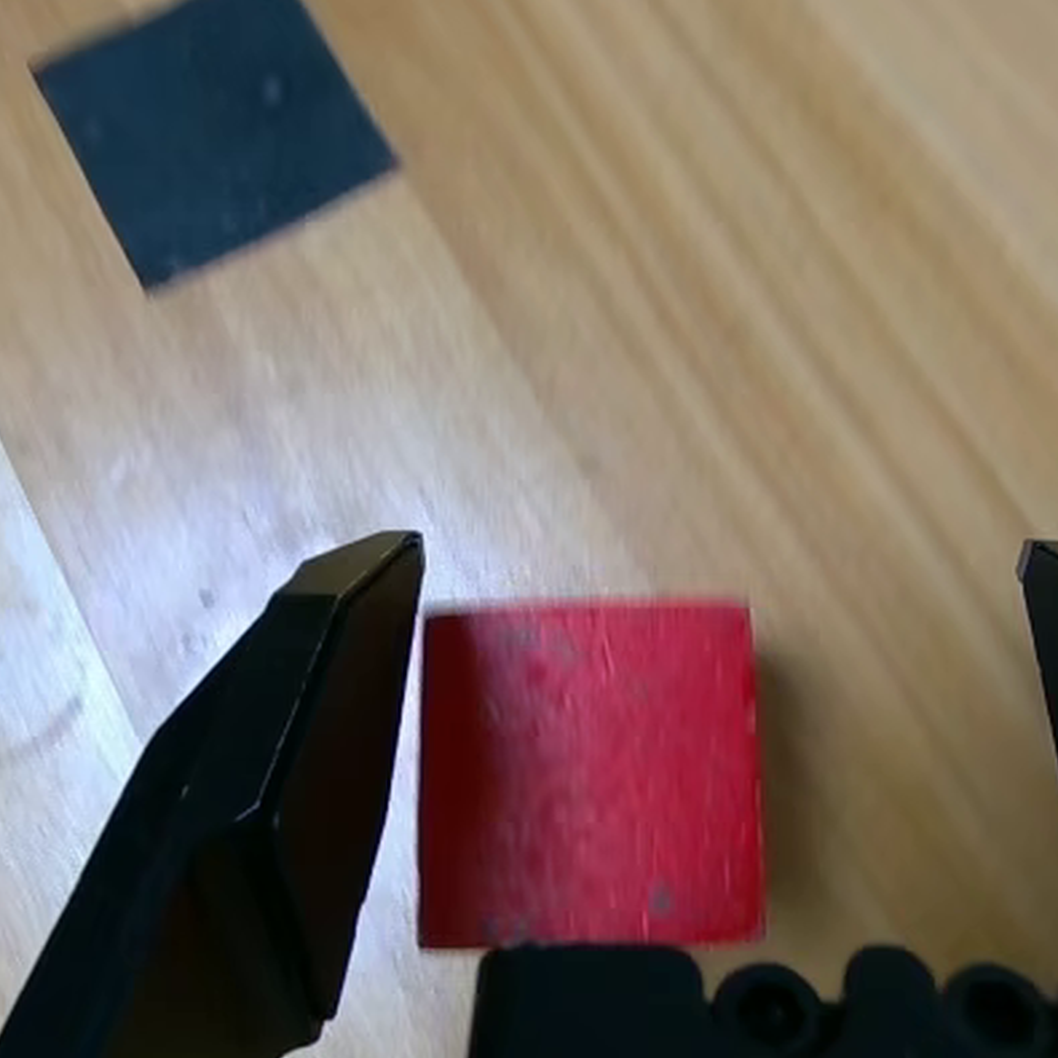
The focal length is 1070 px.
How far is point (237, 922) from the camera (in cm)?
7.9
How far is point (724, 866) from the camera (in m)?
0.116
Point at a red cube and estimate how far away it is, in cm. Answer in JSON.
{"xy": [593, 775], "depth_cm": 11.9}
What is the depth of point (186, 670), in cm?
16.3
